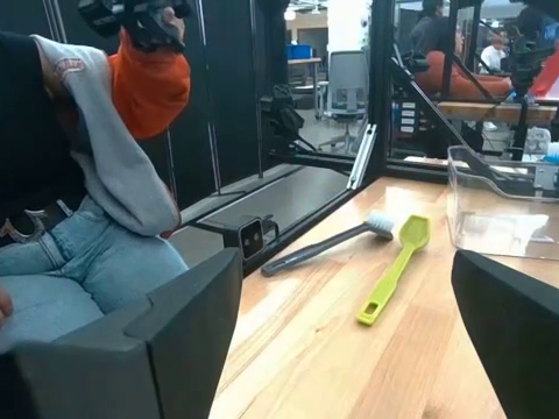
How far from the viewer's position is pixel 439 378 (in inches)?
11.56

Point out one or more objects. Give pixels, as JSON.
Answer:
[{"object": "seated person", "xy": [68, 199]}]

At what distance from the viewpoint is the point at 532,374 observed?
0.069m

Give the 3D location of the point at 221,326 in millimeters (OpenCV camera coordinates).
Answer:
(-14, 28, 91)

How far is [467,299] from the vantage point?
0.093m

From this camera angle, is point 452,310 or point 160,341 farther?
point 452,310

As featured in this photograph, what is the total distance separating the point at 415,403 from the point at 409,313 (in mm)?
109

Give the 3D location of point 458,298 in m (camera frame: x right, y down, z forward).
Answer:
(0.049, 0.025, 0.099)

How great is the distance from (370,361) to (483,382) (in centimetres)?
9.1

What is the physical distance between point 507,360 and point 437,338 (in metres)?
0.291

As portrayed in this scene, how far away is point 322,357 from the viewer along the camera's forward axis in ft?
1.077

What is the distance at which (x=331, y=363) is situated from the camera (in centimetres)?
32.1

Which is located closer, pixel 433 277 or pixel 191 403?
pixel 191 403

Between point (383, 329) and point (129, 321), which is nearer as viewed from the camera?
point (129, 321)

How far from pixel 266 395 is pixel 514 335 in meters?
0.262

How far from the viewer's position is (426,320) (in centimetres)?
35.9

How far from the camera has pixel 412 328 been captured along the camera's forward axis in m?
0.351

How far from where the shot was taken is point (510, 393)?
7.6 centimetres
